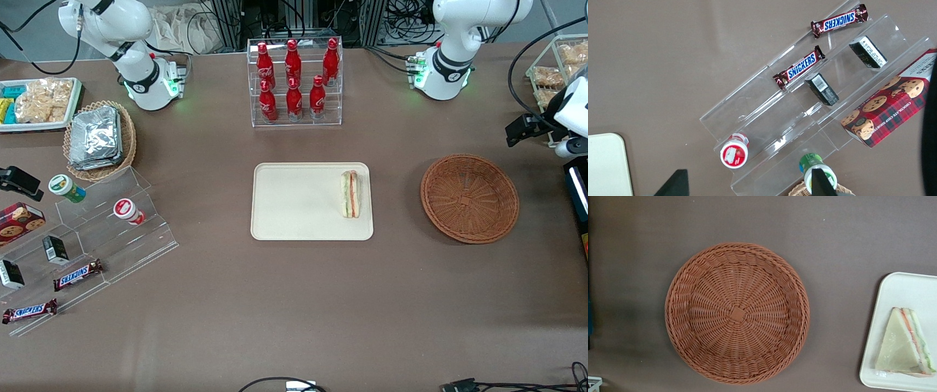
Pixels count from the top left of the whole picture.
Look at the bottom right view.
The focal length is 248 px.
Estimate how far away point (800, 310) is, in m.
0.493
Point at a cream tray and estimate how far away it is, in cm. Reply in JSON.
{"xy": [935, 298], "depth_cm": 52.7}
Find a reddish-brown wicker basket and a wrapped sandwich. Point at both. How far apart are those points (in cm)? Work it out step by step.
Reddish-brown wicker basket: at (737, 312), depth ~ 53.5 cm
Wrapped sandwich: at (906, 343), depth ~ 52.8 cm
Difference across the image ~ 36.9 cm
Depth difference = 53.5 - 52.8 = 0.7 cm
Distance = sqrt(difference across the image**2 + depth difference**2) = sqrt(36.9**2 + 0.7**2) = 36.9 cm
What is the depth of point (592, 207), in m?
0.506
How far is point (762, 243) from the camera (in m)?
0.513
